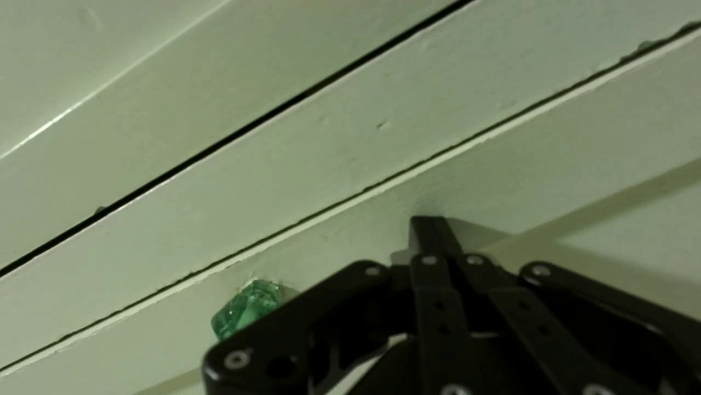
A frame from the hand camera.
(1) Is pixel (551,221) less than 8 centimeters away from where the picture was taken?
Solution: No.
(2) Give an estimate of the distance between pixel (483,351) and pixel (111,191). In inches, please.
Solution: Roughly 7.1 inches.
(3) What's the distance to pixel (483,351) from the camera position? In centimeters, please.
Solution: Roughly 9.0 centimeters.
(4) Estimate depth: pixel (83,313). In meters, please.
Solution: Roughly 0.211 meters.
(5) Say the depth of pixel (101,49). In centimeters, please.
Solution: Roughly 16.9 centimeters.
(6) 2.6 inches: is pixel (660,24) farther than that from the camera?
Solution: Yes.
